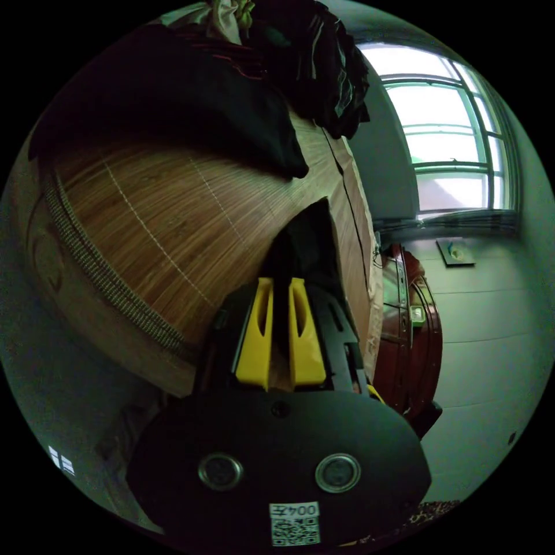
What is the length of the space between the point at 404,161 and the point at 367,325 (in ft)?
7.922

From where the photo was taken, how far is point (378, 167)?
1794mm

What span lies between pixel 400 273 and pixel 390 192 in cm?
133.4

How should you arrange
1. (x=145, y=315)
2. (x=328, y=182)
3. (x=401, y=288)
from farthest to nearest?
(x=401, y=288) → (x=328, y=182) → (x=145, y=315)

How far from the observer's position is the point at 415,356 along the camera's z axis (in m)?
1.127

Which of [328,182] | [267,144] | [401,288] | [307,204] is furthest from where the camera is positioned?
[401,288]

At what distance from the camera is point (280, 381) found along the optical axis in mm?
244

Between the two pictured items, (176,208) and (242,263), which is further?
(242,263)

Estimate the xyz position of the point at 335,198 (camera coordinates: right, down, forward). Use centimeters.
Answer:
(22.4, -33.3, 57.5)

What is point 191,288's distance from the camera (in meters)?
0.143

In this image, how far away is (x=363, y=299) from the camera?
3.371 feet

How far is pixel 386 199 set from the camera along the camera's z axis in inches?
83.81

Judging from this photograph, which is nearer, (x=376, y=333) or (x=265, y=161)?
(x=265, y=161)

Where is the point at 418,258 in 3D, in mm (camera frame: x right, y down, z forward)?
(2342, -404, 2122)

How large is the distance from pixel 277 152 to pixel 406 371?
5.573 feet

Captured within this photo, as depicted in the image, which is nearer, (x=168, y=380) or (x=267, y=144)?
(x=168, y=380)

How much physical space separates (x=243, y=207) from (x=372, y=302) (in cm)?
154.4

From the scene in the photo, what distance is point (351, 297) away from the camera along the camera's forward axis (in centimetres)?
71.2

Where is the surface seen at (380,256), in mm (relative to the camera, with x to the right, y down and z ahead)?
(1380, -352, 1955)

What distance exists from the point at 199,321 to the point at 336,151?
3.371 feet

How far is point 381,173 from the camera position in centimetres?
184.0

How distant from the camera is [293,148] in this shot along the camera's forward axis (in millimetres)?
260

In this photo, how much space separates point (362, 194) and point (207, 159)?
5.983ft
